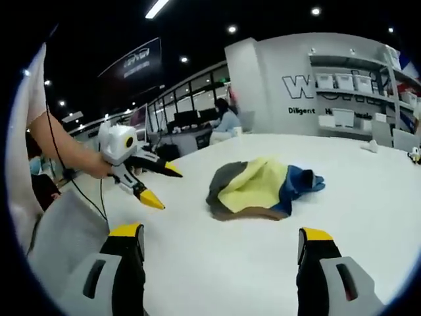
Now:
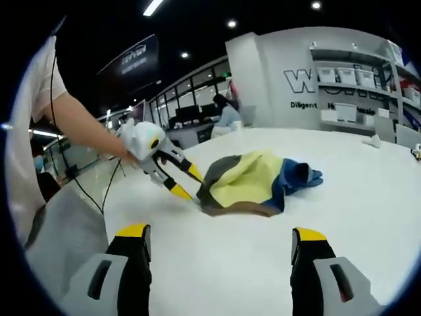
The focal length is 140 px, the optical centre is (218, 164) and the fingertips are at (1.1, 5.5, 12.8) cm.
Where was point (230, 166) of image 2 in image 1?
[237, 173]
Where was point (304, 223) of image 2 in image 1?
[310, 225]
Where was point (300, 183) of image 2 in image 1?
[305, 188]
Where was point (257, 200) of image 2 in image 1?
[266, 205]
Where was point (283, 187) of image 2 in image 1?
[291, 193]
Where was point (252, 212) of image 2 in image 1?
[262, 216]
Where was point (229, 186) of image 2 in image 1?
[236, 192]
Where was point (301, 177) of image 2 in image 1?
[306, 183]
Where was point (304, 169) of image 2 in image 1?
[309, 175]
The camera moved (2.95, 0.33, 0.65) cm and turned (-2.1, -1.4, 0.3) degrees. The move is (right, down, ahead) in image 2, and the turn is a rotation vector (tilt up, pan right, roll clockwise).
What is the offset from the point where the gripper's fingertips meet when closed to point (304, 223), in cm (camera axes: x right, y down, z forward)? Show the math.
Match in image 1: (310, 225)
Lens distortion: too large to triangulate
Depth by eye ≈ 19.9 cm
Right of the camera ≈ 15.4 cm
Down from the camera ≈ 10.6 cm
Offset = (right, down, depth) − fingertips = (15.4, 10.6, 19.9) − (1.1, 5.5, 12.8) = (14.3, 5.1, 7.1) cm
Between the fingers? no
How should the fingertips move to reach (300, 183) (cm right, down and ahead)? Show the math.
Match in image 1: (305, 188)
Lens distortion: too large to triangulate
Depth by eye ≈ 26.0 cm
Right of the camera ≈ 17.6 cm
Down from the camera ≈ 4.1 cm
Offset = (right, down, depth) − fingertips = (17.6, 4.1, 26.0) − (1.1, 5.5, 12.8) = (16.5, -1.4, 13.2) cm
Between the fingers? no
